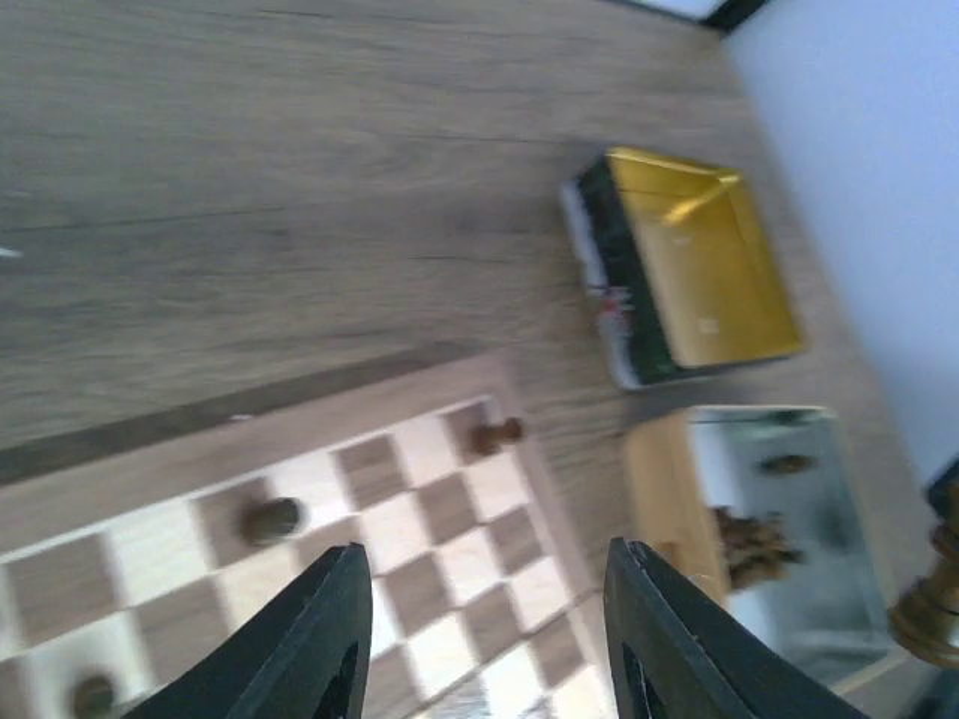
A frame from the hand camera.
In the pointing direction, the distance still to close between the jaws and the dark brown pawn seen at <490, 438> is 7.5 in.
